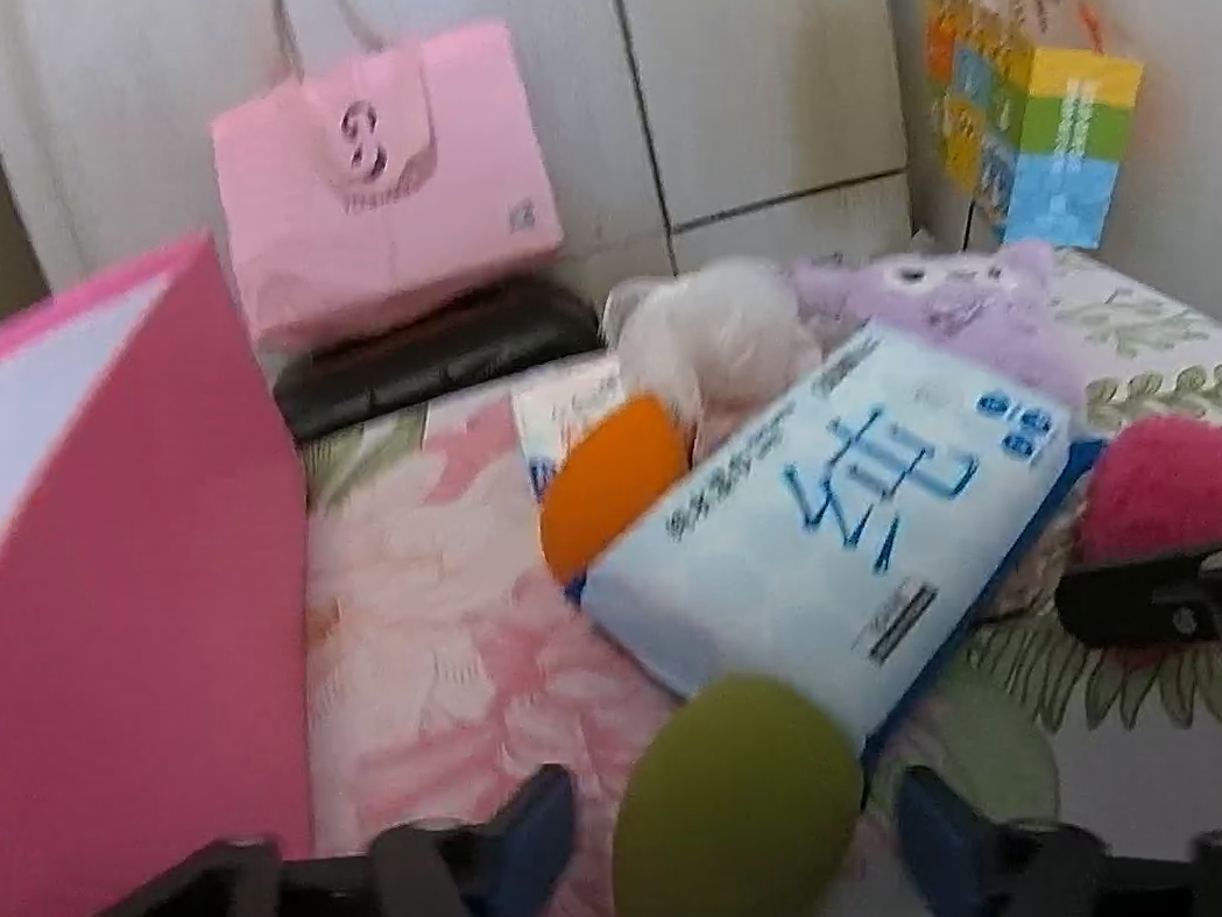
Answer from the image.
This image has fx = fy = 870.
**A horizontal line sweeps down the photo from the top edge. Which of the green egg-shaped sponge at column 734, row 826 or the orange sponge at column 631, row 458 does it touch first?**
the orange sponge

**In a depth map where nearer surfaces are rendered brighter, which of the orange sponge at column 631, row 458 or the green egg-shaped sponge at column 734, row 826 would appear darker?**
the orange sponge

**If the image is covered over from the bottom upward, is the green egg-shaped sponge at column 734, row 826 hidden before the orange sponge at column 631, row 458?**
yes

